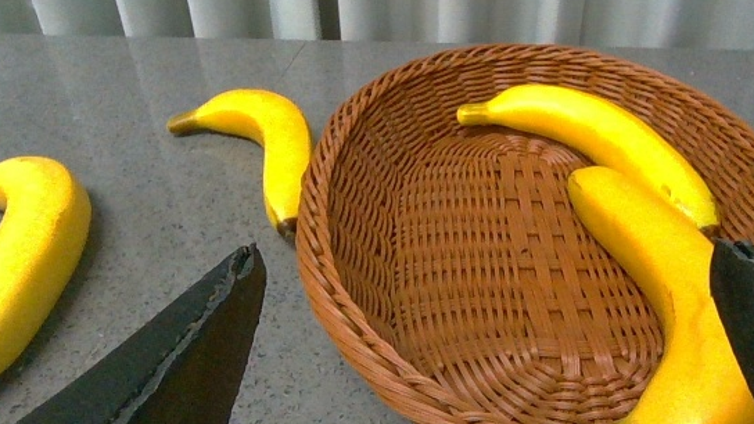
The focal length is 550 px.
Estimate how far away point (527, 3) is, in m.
0.646
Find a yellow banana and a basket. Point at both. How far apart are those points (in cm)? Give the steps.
Yellow banana: at (574, 118), depth: about 39.0 cm
Basket: at (458, 281), depth: about 29.5 cm
Offset in the image plane: about 12.5 cm
Depth offset = 39.0 - 29.5 = 9.5 cm
Straight-line distance = sqrt(offset in the image plane^2 + depth offset^2) = sqrt(12.5^2 + 9.5^2) = 15.7 cm
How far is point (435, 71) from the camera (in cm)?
41.3
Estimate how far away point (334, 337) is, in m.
0.198
